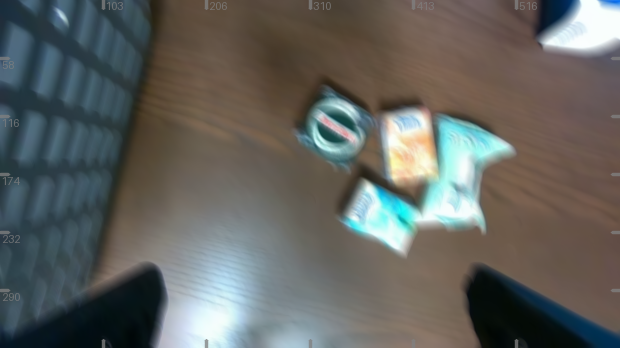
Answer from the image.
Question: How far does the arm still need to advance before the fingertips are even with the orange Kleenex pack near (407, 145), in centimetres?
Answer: 23.8 cm

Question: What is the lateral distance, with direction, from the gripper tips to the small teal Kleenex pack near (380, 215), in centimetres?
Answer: 7.1 cm right

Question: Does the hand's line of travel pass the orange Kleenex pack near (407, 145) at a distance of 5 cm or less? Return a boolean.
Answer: false

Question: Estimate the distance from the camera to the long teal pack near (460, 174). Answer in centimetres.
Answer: 33.2 cm

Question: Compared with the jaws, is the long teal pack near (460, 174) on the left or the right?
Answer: right

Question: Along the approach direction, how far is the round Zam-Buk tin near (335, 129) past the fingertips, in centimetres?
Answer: 24.0 cm

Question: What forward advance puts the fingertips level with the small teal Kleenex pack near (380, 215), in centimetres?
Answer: 20.1 cm

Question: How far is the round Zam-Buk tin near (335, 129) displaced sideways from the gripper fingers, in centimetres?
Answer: 2.4 cm right

